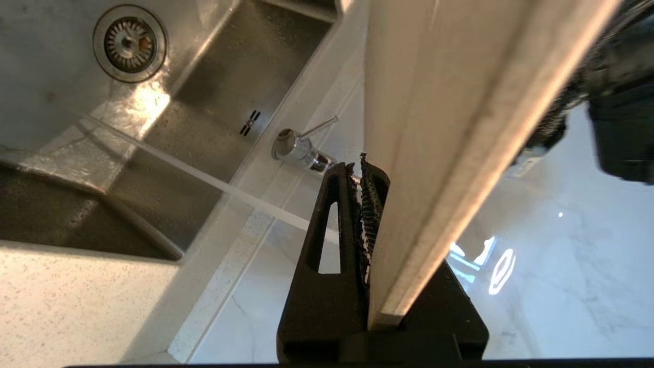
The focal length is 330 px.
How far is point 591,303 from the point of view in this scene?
510mm

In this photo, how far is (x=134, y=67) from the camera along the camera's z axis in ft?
1.698

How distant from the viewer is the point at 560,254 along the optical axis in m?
0.545

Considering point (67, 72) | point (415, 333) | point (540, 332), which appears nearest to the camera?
point (415, 333)

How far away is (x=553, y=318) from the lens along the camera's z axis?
0.511 m

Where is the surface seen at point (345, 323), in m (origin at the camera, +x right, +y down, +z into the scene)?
(0.004, 0.030, 0.073)

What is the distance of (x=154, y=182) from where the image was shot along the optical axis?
1.842ft

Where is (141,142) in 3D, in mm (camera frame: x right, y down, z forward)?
(-328, -79, 574)

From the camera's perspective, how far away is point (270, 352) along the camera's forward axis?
1.822 ft

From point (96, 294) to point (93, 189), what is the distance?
0.238 meters

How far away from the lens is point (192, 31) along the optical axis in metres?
0.588

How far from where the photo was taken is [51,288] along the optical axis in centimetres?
33.3

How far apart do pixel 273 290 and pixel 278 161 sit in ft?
0.766

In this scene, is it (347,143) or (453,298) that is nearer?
(453,298)

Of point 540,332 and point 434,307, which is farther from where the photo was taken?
point 540,332

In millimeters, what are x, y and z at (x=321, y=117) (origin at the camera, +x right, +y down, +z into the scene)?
(-15, -142, 667)

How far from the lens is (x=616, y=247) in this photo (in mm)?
533

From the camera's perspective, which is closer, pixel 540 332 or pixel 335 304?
pixel 335 304

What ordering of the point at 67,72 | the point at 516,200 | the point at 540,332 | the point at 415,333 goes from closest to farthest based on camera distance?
the point at 415,333 → the point at 67,72 → the point at 540,332 → the point at 516,200

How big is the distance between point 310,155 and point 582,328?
0.501m

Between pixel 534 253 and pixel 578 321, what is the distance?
11.4cm

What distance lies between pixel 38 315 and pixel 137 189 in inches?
10.36

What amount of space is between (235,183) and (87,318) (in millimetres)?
260
